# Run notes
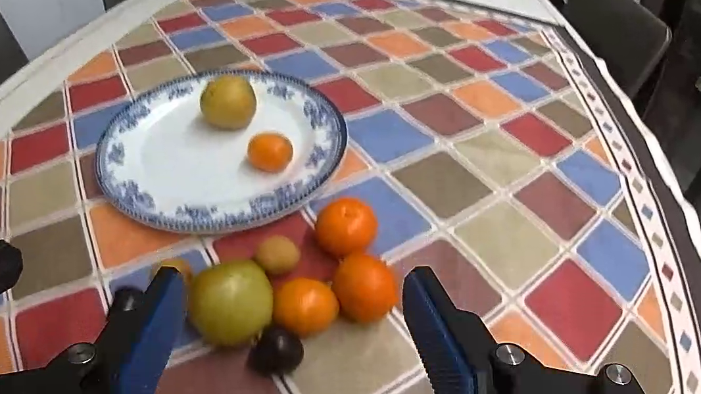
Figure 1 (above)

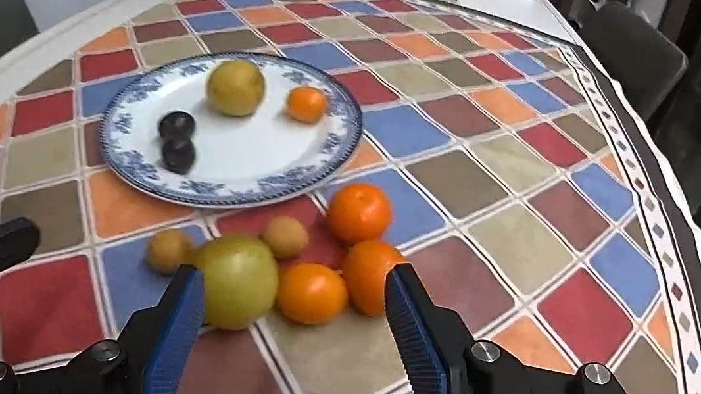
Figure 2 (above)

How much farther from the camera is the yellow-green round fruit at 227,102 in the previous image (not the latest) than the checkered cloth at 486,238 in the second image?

74 millimetres

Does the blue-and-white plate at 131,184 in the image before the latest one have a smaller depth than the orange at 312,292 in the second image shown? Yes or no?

No

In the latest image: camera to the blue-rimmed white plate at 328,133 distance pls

328 millimetres

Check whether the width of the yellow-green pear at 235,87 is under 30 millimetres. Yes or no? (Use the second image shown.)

No

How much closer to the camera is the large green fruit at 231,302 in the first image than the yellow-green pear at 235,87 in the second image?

128 millimetres

